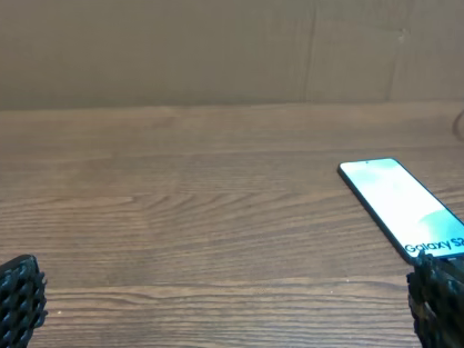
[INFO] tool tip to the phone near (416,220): 321 mm
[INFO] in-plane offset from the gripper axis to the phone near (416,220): right by 195 mm, down by 143 mm
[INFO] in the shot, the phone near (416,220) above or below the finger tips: above
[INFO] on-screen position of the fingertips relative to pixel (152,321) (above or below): above
